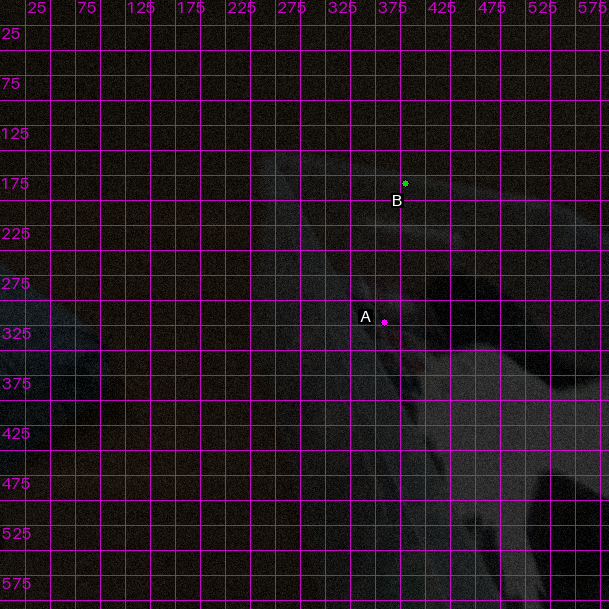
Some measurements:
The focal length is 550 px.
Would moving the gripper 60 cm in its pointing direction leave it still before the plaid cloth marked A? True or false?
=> False.
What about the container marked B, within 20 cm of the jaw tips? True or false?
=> False.
